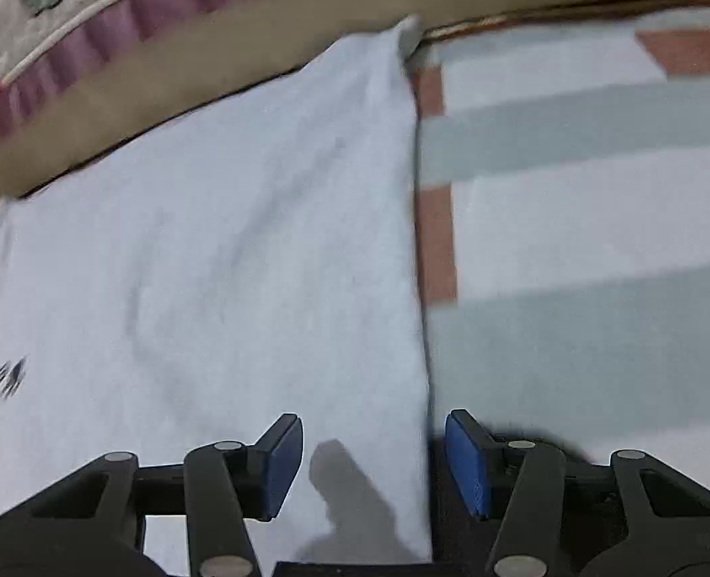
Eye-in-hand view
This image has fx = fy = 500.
> What's nearer the camera in this picture, the spot at column 37, row 97 or the spot at column 347, row 148?
The spot at column 347, row 148.
> What's nearer the camera in this picture, the spot at column 126, row 264 or the spot at column 27, row 61?
The spot at column 126, row 264.
> What's nearer the camera in this picture, the spot at column 694, row 228 or the spot at column 553, row 81?
The spot at column 694, row 228.
> Report the depth value at the spot at column 172, row 48.
378 millimetres.
> How much is the distance from the spot at column 126, row 264 to the spot at column 37, row 97?
279 millimetres.
